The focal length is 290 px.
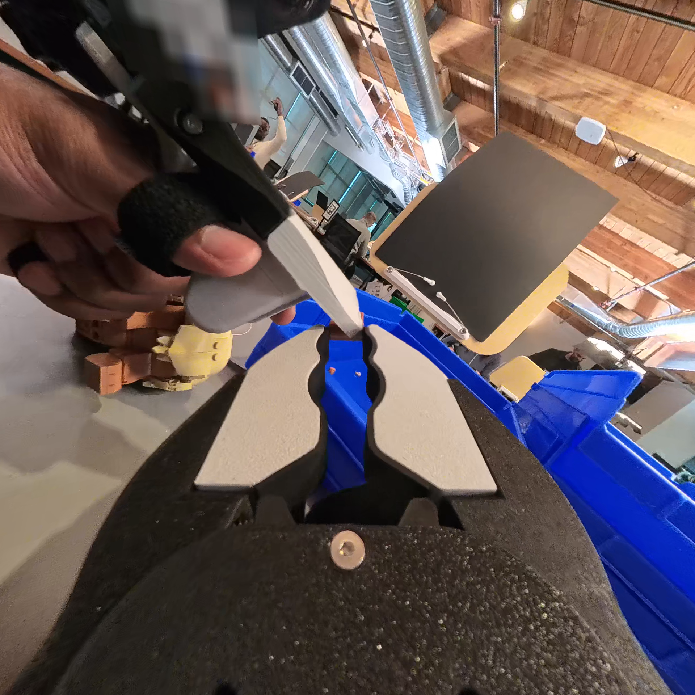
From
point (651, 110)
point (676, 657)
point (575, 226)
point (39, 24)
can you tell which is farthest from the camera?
point (651, 110)

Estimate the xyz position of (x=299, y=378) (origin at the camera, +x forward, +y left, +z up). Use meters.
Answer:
(0.094, 0.016, -0.010)

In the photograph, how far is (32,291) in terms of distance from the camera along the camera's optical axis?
0.420ft

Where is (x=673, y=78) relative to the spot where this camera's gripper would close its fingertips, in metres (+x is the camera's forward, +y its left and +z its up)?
(2.197, -2.621, 2.150)

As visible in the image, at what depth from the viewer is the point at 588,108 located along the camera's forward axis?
2.70 m

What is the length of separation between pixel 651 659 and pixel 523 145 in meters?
0.81

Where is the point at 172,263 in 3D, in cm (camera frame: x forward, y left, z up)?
(10.4, 6.2, 3.0)

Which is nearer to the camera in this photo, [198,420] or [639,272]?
[198,420]

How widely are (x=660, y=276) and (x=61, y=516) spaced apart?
6.14m

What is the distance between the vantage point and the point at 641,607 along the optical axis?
21.4cm

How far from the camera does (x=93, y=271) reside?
12.6 centimetres

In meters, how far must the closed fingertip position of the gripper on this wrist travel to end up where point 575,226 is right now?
0.66

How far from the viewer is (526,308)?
1.785 ft

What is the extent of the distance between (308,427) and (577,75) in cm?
428.6

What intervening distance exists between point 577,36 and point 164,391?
13.862 ft

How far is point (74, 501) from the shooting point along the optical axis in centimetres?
13.6

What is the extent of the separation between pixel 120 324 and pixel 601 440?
346 millimetres

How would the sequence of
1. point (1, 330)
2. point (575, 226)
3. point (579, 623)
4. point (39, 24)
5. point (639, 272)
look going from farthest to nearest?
point (639, 272)
point (575, 226)
point (1, 330)
point (39, 24)
point (579, 623)

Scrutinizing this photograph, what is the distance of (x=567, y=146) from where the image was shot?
366.8 centimetres

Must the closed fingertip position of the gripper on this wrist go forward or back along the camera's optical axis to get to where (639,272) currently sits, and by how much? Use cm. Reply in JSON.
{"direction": "forward", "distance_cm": 409.7}

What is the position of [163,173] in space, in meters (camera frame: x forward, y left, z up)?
(0.095, 0.060, 0.057)

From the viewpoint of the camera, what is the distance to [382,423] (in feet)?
0.26

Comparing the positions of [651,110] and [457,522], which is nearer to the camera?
[457,522]

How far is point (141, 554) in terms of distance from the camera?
0.05m

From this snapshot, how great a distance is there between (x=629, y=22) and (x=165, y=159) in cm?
392.3

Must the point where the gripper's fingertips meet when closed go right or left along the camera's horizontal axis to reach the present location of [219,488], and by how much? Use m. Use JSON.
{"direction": "left", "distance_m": 0.027}

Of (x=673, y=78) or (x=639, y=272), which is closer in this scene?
(x=673, y=78)
